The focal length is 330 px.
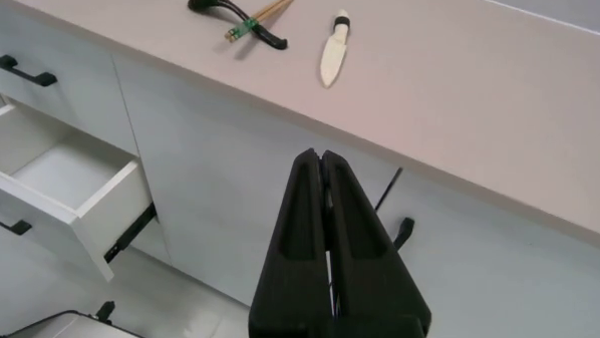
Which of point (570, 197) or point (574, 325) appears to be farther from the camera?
point (574, 325)

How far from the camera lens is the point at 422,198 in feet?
1.31

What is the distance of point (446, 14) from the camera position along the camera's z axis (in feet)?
2.15

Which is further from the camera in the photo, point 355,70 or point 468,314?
point 468,314

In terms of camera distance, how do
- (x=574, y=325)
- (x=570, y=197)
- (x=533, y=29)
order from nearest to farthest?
1. (x=570, y=197)
2. (x=574, y=325)
3. (x=533, y=29)

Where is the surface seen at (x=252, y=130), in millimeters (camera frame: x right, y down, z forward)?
(-62, -49, 420)

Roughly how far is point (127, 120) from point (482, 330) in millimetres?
695

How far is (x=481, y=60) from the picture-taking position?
51.9 cm

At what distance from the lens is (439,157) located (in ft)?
1.15

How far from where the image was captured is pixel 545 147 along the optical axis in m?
0.39

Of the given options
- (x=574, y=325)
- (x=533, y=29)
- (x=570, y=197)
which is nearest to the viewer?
(x=570, y=197)

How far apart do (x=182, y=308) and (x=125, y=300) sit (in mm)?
161

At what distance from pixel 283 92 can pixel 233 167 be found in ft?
0.56

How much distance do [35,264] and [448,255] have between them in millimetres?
1123

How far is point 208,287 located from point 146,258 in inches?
8.43

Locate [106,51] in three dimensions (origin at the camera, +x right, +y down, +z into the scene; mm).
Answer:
(-246, -149, 409)

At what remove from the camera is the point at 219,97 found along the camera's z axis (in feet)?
1.30

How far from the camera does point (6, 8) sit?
0.42 m

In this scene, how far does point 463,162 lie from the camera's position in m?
0.35

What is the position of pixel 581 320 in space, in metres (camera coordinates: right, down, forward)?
(0.392, 0.212, 0.456)

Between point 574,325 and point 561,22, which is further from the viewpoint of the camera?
point 561,22

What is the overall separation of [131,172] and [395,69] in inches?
19.62

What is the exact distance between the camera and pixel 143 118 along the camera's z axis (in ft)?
1.60
